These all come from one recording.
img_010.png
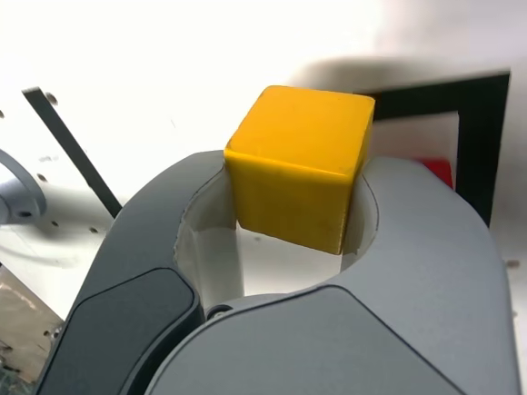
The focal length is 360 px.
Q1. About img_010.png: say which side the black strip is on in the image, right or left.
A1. left

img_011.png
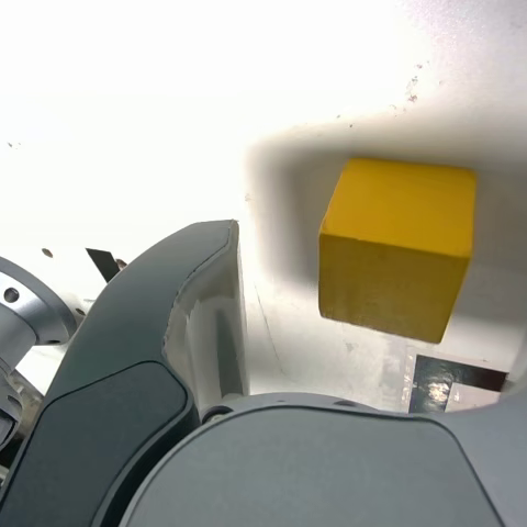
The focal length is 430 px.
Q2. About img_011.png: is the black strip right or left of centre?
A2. left

